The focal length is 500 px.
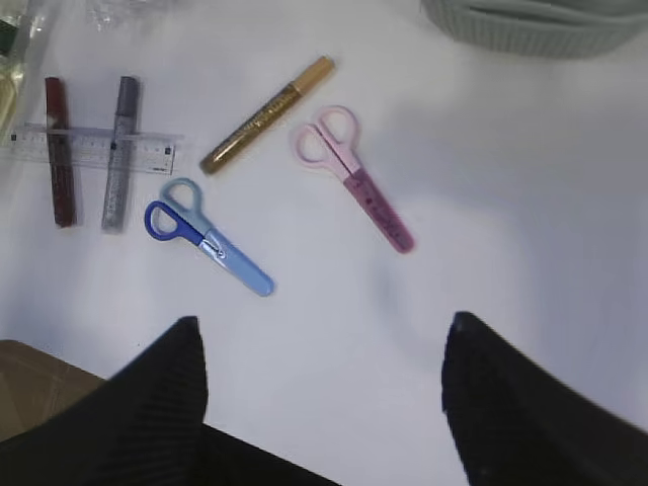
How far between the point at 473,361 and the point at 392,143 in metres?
0.28

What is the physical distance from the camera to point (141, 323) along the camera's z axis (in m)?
0.41

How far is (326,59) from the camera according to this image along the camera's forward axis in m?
0.37

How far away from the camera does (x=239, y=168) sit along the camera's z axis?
1.297 ft

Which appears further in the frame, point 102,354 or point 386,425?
point 102,354

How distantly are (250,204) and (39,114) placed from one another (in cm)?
22.0

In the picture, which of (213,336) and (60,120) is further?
(60,120)

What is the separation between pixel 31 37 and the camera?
45.7 centimetres

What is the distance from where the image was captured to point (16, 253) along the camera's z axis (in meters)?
0.45

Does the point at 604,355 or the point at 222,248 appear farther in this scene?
the point at 222,248

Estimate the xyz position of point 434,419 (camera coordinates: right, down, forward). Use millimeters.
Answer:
(75, 136, 346)

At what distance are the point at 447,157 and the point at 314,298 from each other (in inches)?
5.57

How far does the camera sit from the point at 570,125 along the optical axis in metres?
0.34

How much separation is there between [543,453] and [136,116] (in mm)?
416

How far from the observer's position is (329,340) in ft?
1.21

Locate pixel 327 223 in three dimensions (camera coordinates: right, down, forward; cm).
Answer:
(0.1, 0.0, 37.4)

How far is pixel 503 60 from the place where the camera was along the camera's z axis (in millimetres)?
348
